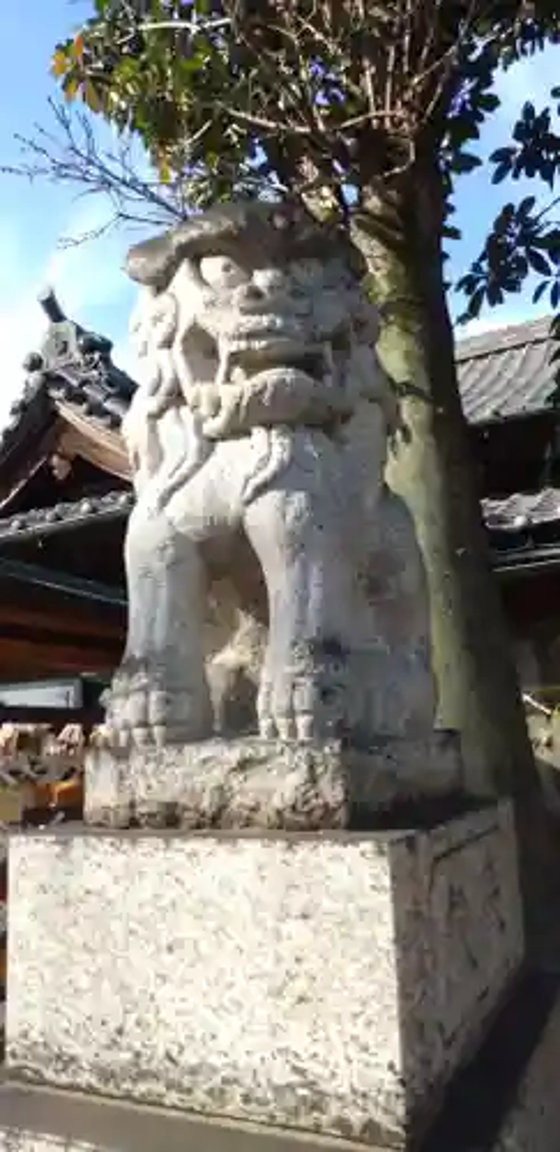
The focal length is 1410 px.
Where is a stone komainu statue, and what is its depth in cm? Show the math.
Pixel: (266, 498)
Edge pixels: (243, 203), (284, 738)
Span in the image = √((284 − 243)² + (738 − 203)²) = 537 px
True span ≈ 85.0 cm
Depth = focal length × true span / span in the image = 1410 × 85.0 / 537 = 223.2 cm
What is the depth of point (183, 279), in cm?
229.6
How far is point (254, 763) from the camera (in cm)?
204.6
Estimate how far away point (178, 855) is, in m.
2.00
